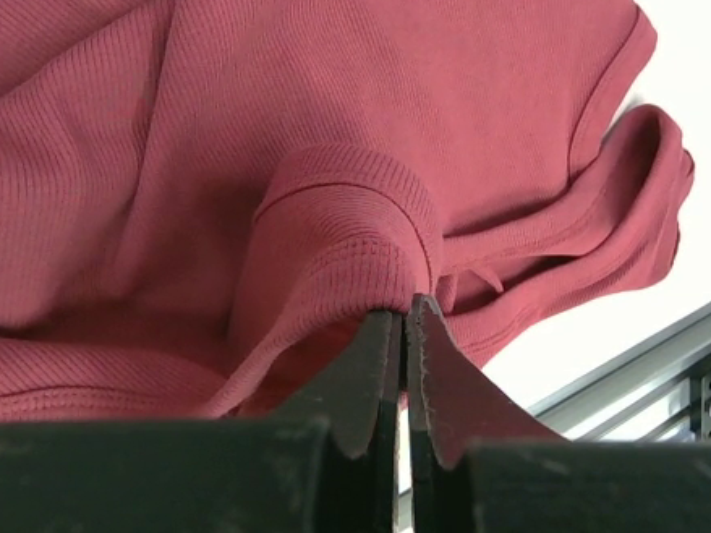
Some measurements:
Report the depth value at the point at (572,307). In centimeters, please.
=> 31.9 centimetres
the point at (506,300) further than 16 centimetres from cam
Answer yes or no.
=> Yes
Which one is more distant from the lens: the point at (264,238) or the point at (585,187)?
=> The point at (585,187)
